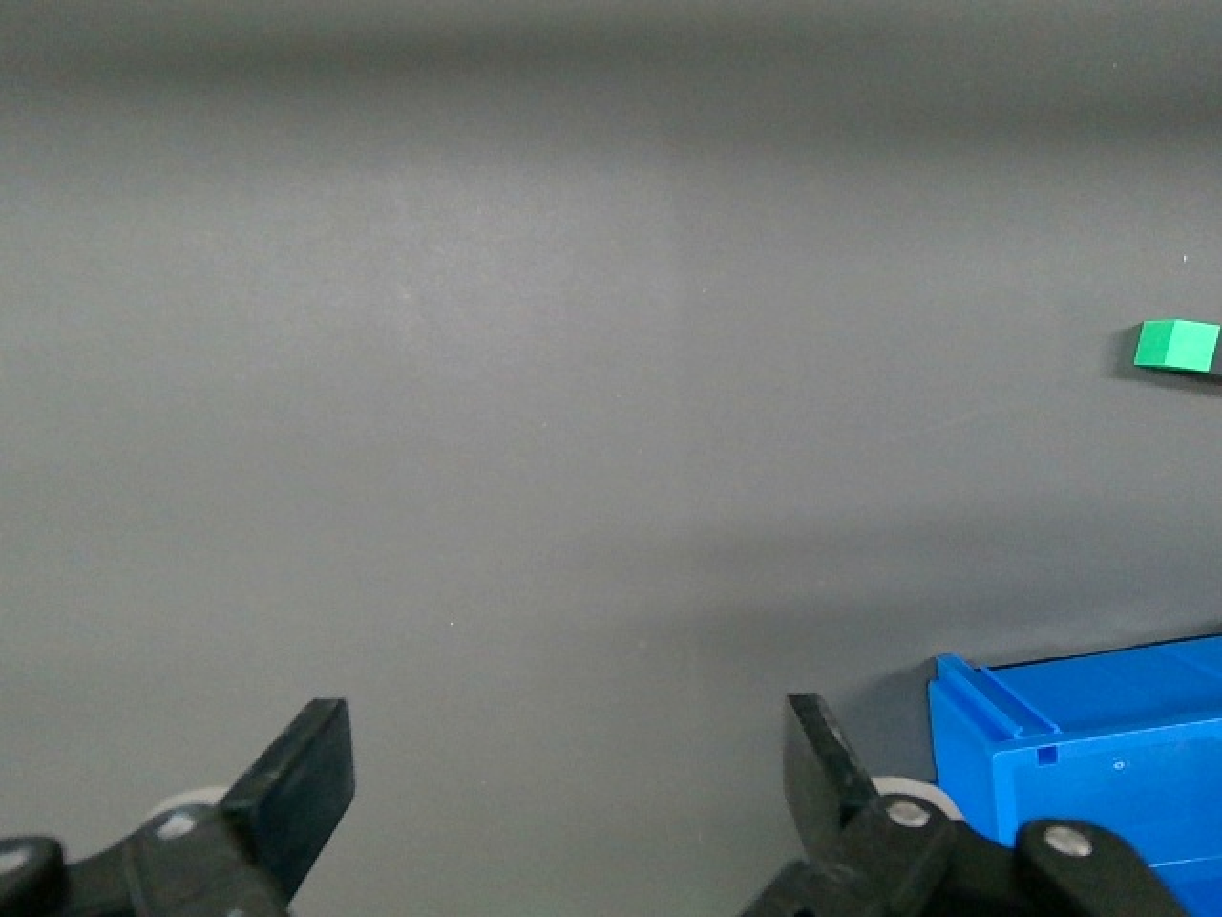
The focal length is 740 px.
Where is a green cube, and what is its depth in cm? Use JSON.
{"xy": [1180, 344], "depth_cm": 55.3}
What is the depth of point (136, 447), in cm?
59.3
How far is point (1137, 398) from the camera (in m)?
0.590
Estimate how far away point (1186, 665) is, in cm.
56.7
